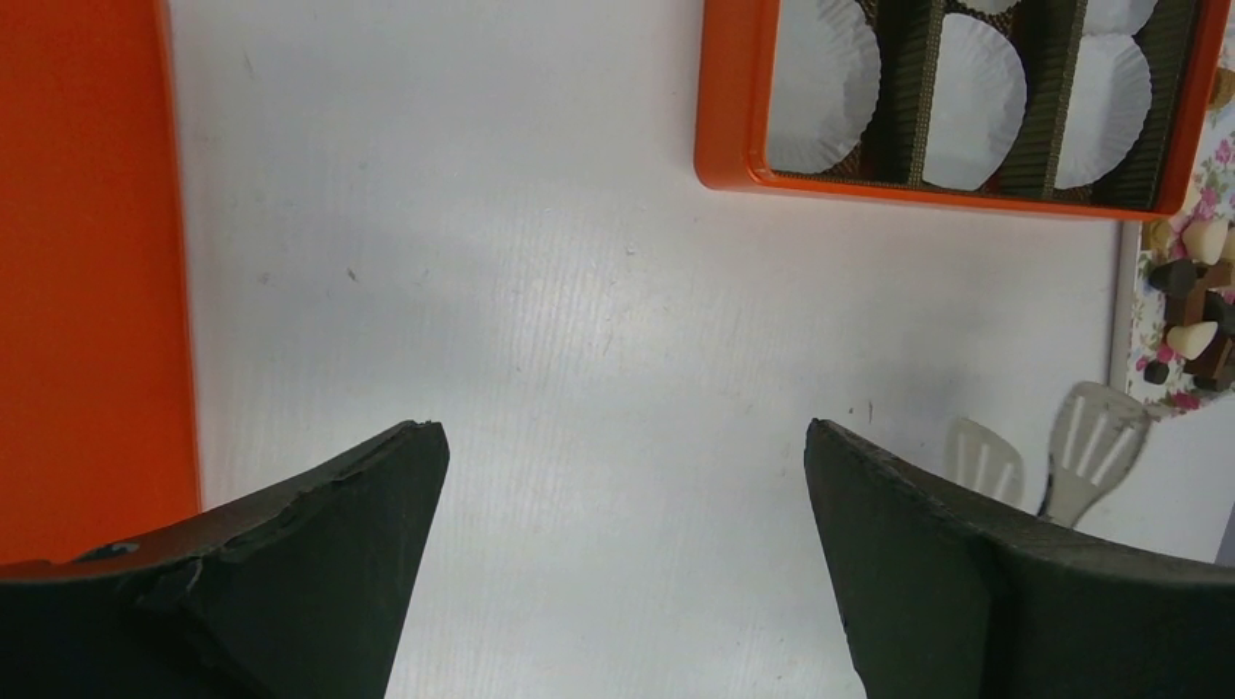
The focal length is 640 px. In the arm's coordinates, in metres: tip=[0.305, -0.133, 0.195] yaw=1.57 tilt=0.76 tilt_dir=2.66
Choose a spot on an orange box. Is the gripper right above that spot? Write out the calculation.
Orange box: pixel (731, 131)
Where the gripper would land: (480, 321)
Gap right in the picture ≈ 0.113 m
Gap up in the picture ≈ 0.088 m
Picture right, in the arm's axes = (cos(yaw), sin(yaw)) = (cos(1.57), sin(1.57)) = (0.001, 1.000)
Picture up, in the arm's axes = (-sin(yaw), cos(yaw)) = (-1.000, 0.001)
Move = gap right * picture right + gap up * picture up = 0.113 * (0.001, 1.000) + 0.088 * (-1.000, 0.001) = (-0.088, 0.113) m
Target = tip + move = (0.305, -0.133) + (-0.088, 0.113) = (0.217, -0.020) m
Distance to move = sqrt((-0.088)^2 + 0.113^2) = 0.143 m
Lined up (within 0.02 m)? 0.143 >= 0.02, so no
